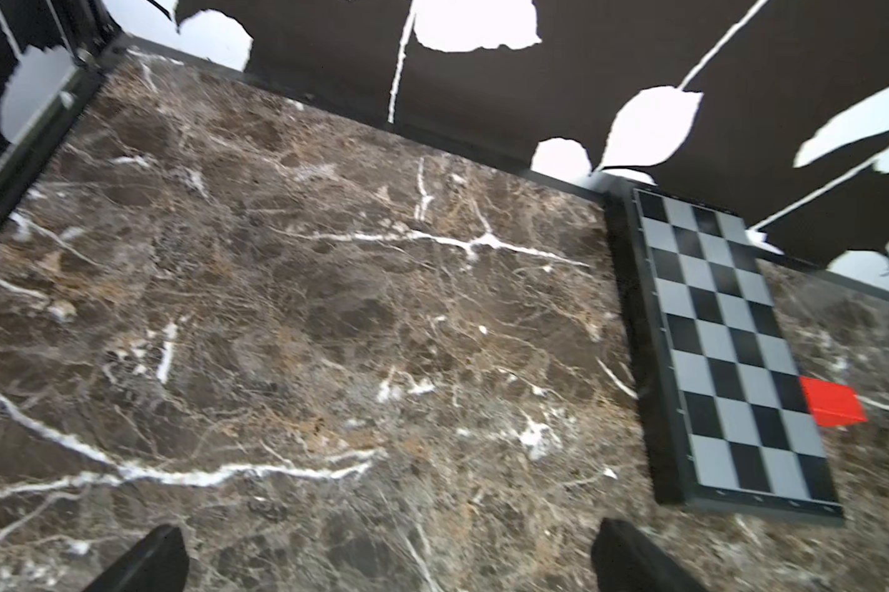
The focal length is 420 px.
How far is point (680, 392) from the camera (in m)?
0.325
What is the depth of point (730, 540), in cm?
31.4
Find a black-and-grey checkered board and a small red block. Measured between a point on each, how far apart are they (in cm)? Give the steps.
Black-and-grey checkered board: at (751, 425), depth ≈ 32.7 cm
Small red block: at (834, 404), depth ≈ 35.9 cm
Difference across the image ≈ 10.0 cm
Depth difference = 35.9 − 32.7 = 3.2 cm
Distance = √(difference across the image² + depth difference²) = √(10.0² + 3.2²) = 10.5 cm
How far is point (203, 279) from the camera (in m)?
0.304
